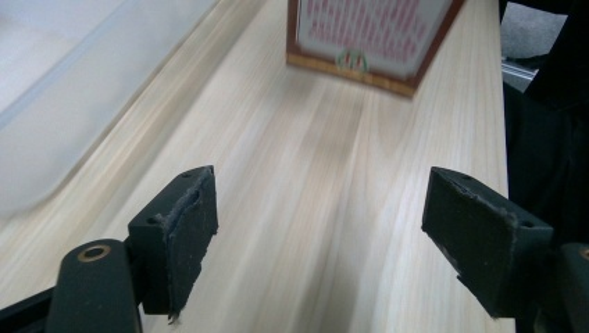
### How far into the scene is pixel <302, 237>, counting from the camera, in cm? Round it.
14 centimetres.

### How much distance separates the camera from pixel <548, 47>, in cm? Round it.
119 centimetres or so.

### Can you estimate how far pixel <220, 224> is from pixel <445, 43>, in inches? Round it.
They're about 8 inches apart.

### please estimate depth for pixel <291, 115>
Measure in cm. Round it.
Roughly 18 centimetres.

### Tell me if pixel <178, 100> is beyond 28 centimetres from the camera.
No.

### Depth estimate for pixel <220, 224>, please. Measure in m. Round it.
Roughly 0.14 metres from the viewpoint.

